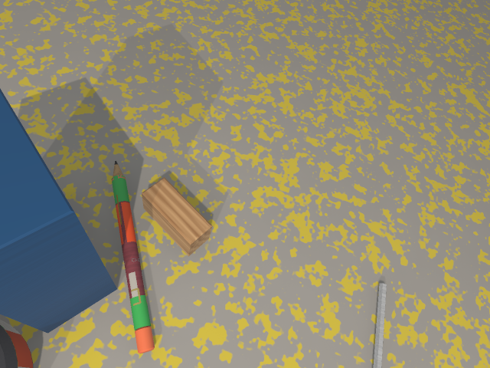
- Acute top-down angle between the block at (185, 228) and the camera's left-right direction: 44°
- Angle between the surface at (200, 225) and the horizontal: 0°
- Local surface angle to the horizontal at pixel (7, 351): 44°
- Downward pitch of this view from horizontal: 59°
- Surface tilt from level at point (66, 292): 90°
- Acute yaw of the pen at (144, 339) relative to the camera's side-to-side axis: 73°
